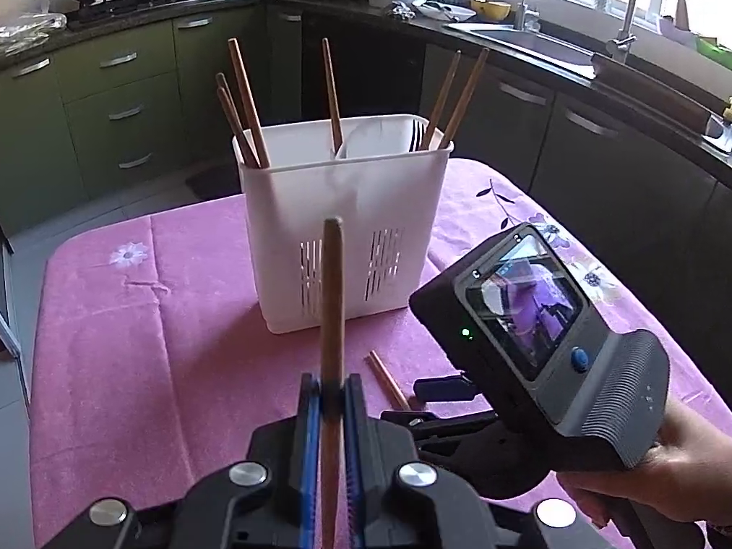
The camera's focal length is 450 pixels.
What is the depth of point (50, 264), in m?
0.428
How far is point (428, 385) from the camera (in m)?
0.309
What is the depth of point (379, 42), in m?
1.192
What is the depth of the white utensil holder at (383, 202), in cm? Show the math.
True span: about 13.7 cm
Edge pixels: (248, 234), (437, 203)
Span in pixels = sqrt((437 - 248)^2 + (234 - 203)^2) = 192 px
Distance from the camera = focal length * true span / span in pixels = 450 * 13.7 / 192 = 32.1 cm
